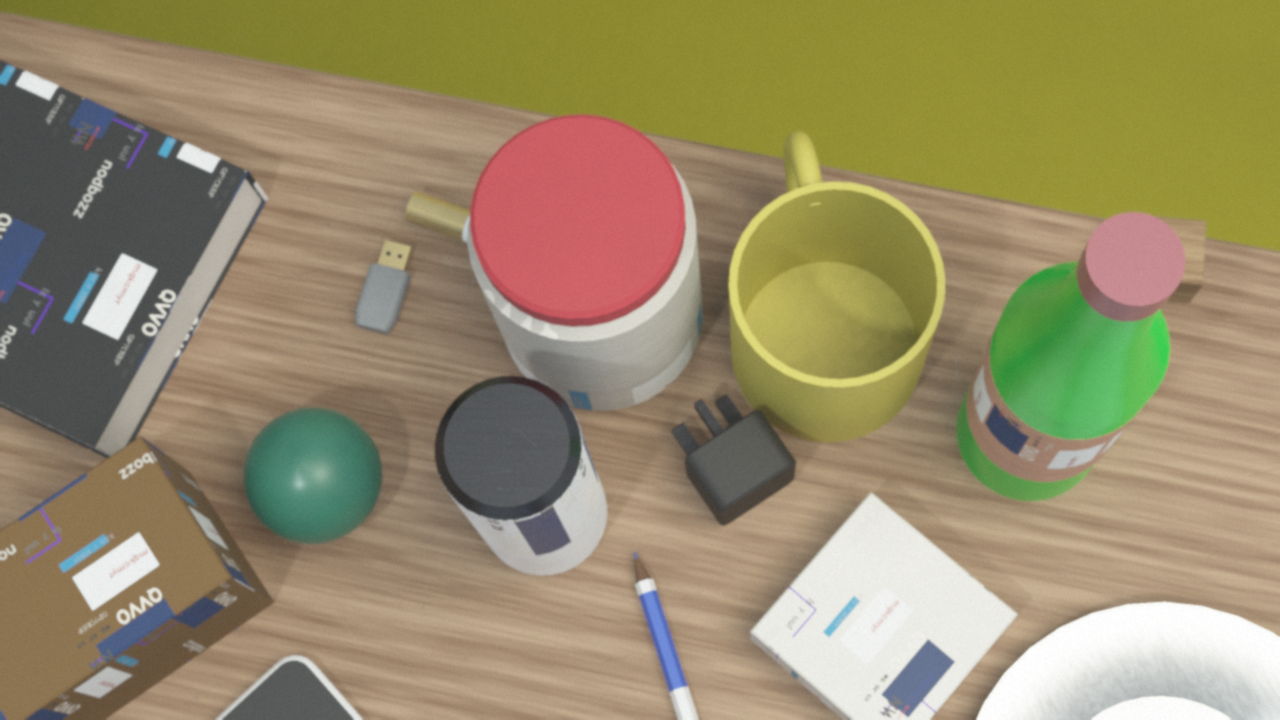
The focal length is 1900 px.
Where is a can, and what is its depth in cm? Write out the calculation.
Pixel: (522, 474)
Edges: (457, 502), (588, 450)
Size in pixels = √((588 - 457)² + (502 - 450)²) = 141 px
Physical size ≈ 5.0 cm
Distance from the camera = focal length × physical size / size in pixels = 1900 × 5.0 / 141 = 67.4 cm
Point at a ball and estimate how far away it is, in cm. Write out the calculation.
Pixel: (312, 475)
Edges: (243, 476), (381, 476)
Size in pixels = 381 - 243 = 138 px
Physical size ≈ 5.5 cm
Distance from the camera = focal length × physical size / size in pixels = 1900 × 5.5 / 138 = 75.7 cm
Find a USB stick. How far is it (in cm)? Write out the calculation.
Pixel: (384, 289)
Edges: (371, 330), (399, 243)
Size in pixels = √((399 - 371)² + (330 - 243)²) = 91 px
Physical size ≈ 4.1 cm
Distance from the camera = focal length × physical size / size in pixels = 1900 × 4.1 / 91 = 85.6 cm
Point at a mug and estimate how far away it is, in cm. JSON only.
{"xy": [832, 304], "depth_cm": 81.7}
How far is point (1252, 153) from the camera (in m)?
1.591
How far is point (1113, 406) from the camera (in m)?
0.653
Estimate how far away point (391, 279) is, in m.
0.825
